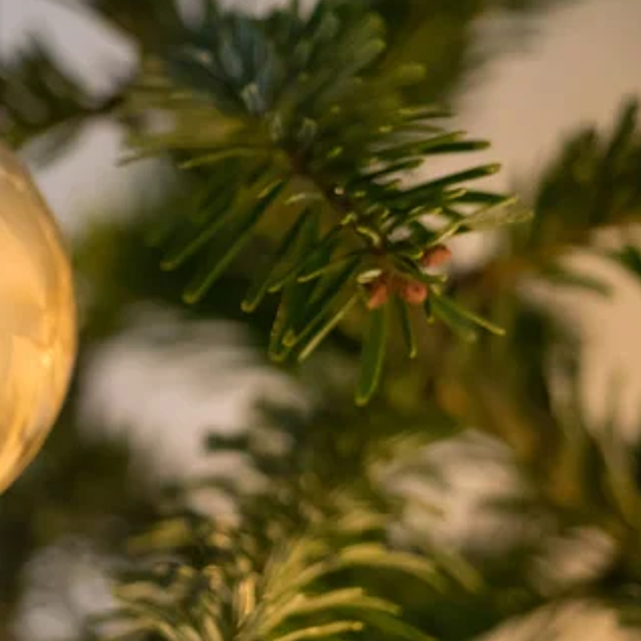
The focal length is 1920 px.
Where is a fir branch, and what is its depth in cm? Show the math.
Location: (310, 170)
Endpoints: (193, 33), (460, 332)
Apparent span = sqrt((460 - 193)**2 + (332 - 33)**2) = 401 px
Real span ~ 5.2 cm
Distance = focal length * real span / apparent span = 1920 * 5.2 / 401 = 24.9 cm
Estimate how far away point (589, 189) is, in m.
0.287
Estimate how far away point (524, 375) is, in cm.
33.0
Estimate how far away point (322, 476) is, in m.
0.294
